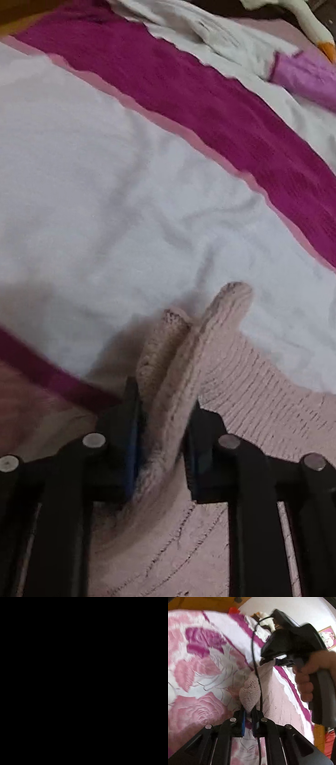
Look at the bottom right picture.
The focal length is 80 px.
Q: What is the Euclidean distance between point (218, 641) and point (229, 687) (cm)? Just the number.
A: 13.3
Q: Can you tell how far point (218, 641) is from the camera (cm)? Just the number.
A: 18.1
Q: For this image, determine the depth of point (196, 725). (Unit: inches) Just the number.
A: 3.0
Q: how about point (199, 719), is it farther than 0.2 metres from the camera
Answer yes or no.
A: no
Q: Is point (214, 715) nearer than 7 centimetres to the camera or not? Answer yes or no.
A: no
